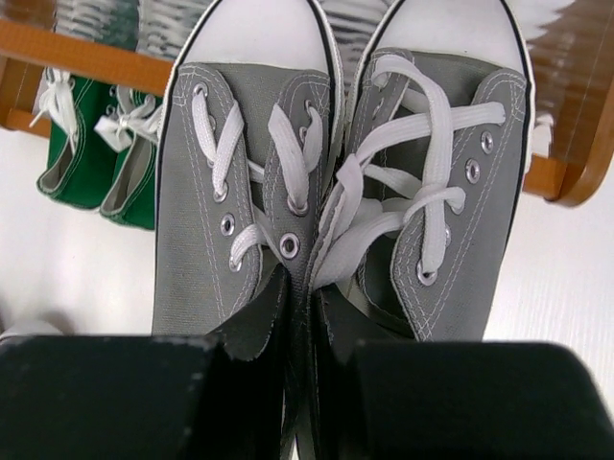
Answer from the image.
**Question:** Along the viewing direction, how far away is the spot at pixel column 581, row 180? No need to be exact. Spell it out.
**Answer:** nineteen centimetres

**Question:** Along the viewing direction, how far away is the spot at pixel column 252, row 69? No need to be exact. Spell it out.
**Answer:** fifteen centimetres

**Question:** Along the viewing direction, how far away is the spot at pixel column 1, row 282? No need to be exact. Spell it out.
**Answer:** forty-one centimetres

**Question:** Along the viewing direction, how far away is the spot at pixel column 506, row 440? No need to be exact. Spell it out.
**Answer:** three centimetres

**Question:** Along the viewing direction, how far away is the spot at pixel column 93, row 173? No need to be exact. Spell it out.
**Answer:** thirty-two centimetres

